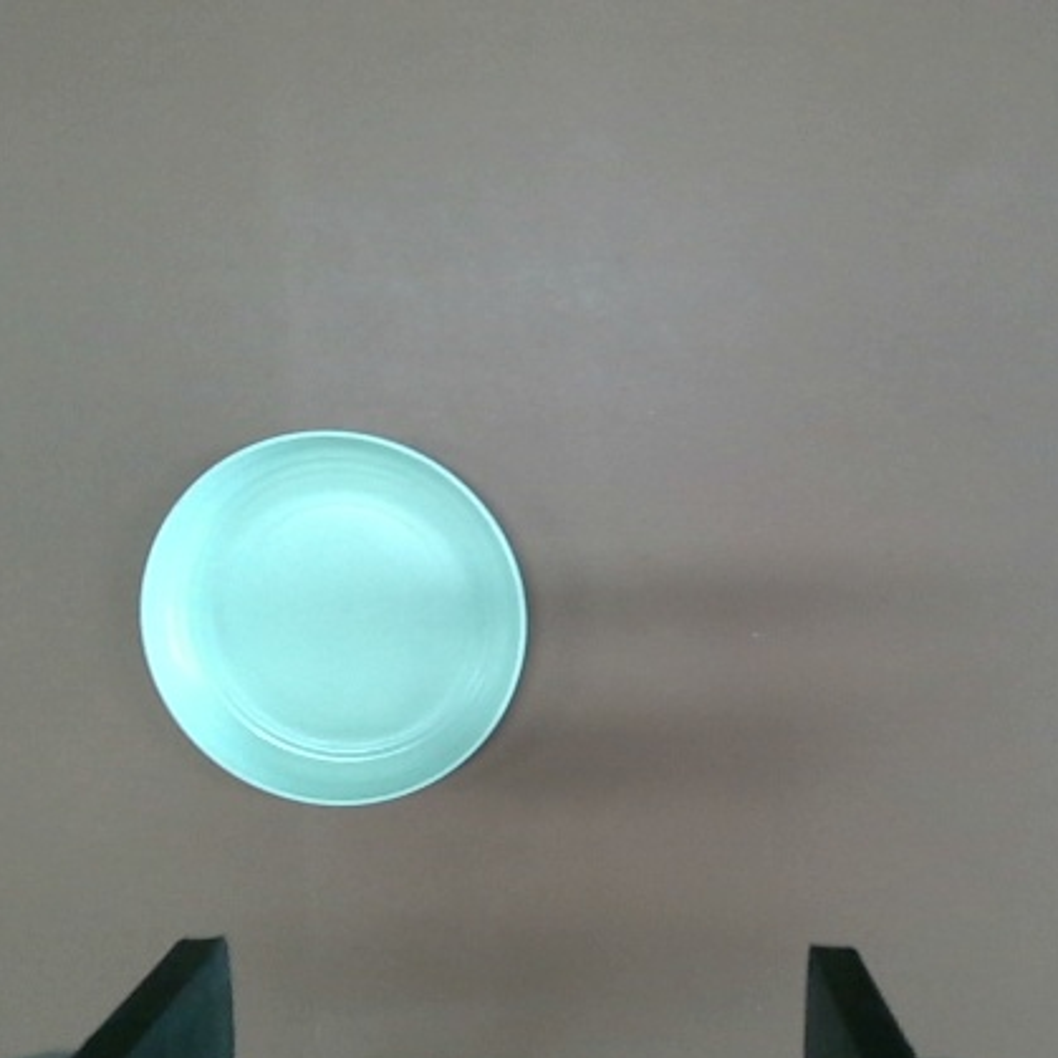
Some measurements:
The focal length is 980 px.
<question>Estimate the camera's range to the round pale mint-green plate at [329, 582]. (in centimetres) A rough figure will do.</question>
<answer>Roughly 52cm.</answer>
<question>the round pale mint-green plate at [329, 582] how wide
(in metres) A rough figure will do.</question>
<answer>Looks like 0.20m.</answer>
